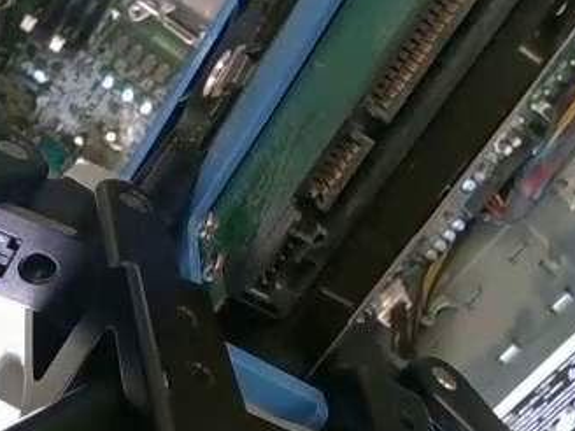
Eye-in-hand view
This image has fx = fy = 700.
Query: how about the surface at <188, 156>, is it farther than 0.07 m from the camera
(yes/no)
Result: yes
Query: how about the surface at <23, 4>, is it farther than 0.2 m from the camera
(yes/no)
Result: yes
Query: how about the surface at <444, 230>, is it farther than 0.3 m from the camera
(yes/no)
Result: yes
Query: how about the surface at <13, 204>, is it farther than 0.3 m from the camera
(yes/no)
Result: no
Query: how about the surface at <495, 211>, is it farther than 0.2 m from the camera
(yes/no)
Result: yes
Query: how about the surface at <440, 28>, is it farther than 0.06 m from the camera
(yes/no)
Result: yes
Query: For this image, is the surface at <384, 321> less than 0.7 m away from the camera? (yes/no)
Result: yes
